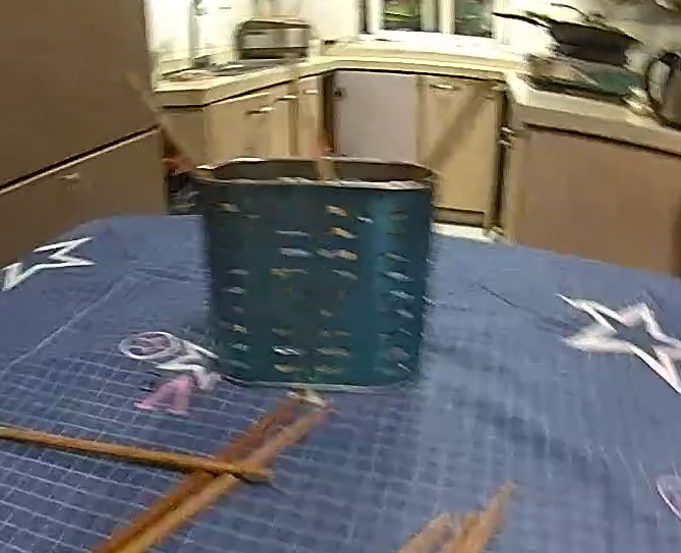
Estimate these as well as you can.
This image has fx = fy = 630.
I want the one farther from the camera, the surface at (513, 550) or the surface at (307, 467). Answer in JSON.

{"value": "surface at (307, 467)"}

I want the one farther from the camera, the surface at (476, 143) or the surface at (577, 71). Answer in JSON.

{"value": "surface at (476, 143)"}

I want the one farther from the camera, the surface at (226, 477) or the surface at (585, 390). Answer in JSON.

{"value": "surface at (585, 390)"}

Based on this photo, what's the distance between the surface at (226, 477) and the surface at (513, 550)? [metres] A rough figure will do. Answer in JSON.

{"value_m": 0.16}

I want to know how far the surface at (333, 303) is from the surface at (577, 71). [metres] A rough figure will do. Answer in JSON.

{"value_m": 1.78}

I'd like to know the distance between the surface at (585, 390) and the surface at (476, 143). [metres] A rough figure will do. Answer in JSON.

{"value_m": 2.55}

